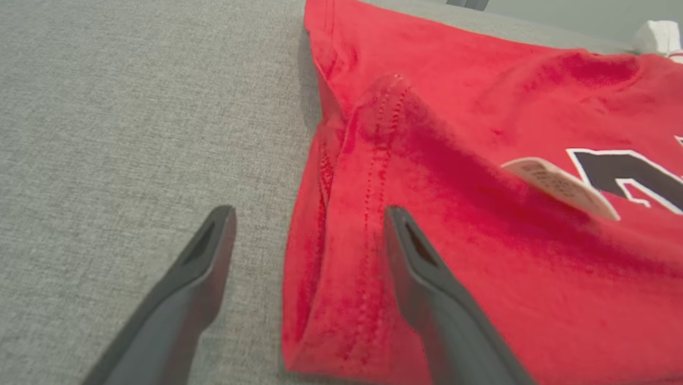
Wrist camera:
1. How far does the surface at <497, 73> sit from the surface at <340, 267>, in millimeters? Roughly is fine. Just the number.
180
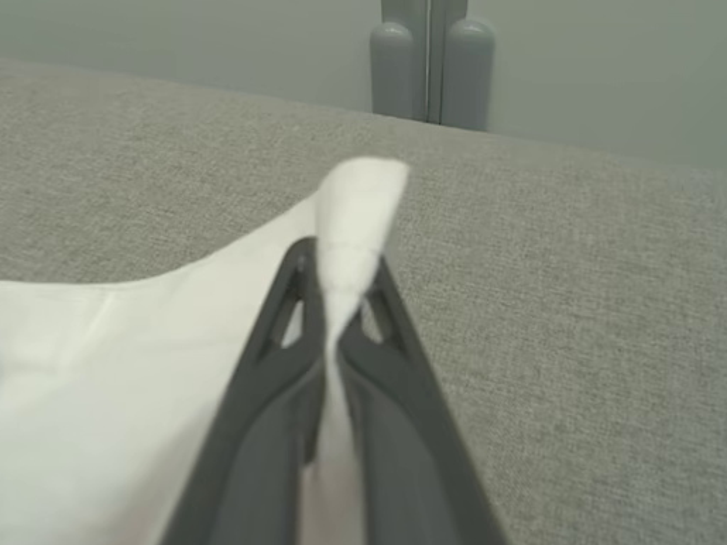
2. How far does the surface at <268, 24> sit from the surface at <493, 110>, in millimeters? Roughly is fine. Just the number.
225
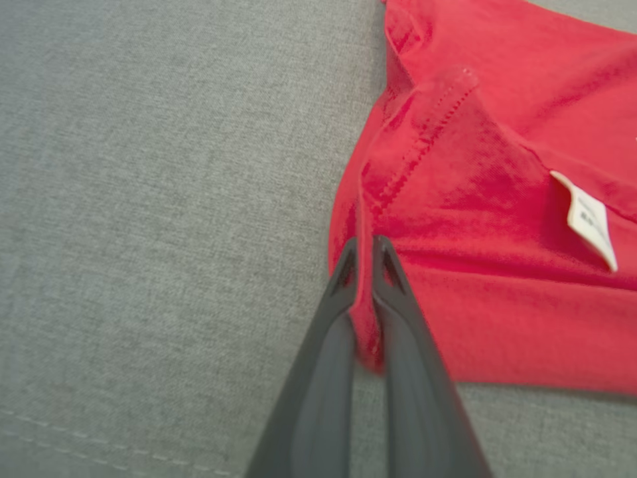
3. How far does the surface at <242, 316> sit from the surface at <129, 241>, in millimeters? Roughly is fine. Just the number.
49
